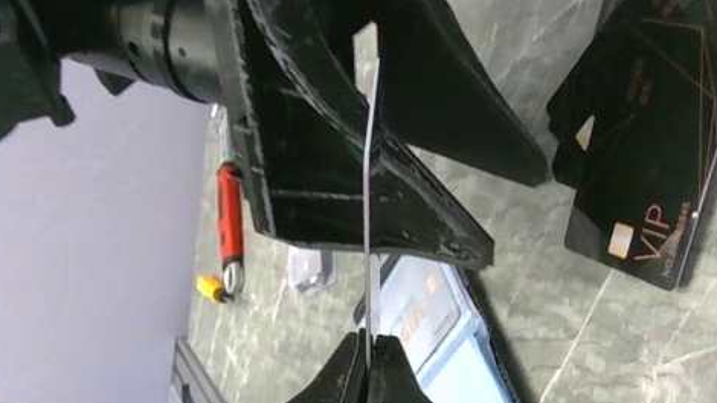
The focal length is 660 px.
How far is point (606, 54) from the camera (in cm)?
24.4
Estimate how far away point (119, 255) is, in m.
0.810
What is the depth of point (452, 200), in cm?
22.6
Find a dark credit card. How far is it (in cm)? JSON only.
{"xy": [658, 106], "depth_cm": 22.2}
